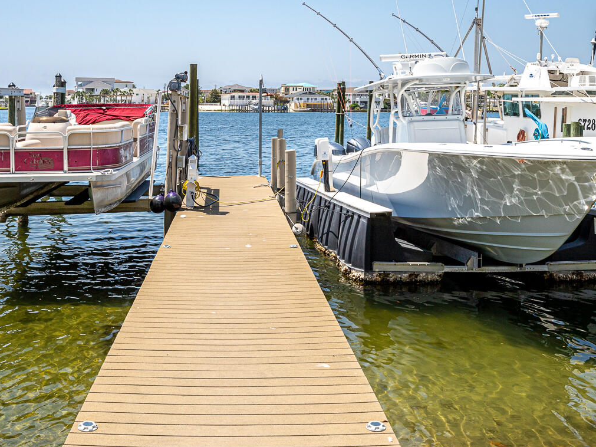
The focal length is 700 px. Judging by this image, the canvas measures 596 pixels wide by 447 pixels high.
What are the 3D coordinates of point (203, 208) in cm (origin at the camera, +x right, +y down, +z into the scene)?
(-176, -28, 1277)

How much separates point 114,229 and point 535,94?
1200 centimetres

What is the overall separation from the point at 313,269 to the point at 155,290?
5.86 m

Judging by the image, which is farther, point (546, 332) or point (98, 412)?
point (546, 332)

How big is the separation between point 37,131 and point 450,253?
710 centimetres

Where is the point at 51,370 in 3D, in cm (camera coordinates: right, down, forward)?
(-272, 162, 752)

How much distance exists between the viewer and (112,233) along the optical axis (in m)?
16.3

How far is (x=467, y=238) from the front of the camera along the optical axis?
11.7 meters

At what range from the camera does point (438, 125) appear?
43.9 feet

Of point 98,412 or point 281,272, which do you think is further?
point 281,272

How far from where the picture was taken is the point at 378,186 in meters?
13.2

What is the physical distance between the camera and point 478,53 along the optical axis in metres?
18.8

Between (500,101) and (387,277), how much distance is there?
1084 cm

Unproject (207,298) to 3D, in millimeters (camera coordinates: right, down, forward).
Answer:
(-995, 825, 7611)

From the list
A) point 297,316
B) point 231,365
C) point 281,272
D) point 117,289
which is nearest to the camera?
point 231,365

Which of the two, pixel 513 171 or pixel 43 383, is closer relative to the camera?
pixel 43 383

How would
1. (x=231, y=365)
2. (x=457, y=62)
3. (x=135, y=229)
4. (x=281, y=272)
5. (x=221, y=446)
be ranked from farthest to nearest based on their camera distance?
(x=135, y=229), (x=457, y=62), (x=281, y=272), (x=231, y=365), (x=221, y=446)

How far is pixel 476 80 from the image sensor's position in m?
13.3

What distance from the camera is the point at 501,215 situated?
10.8 metres

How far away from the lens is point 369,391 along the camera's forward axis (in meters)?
5.34

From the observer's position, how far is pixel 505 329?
384 inches

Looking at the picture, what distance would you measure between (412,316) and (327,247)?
4.05 m

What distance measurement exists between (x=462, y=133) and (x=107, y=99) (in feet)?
51.2
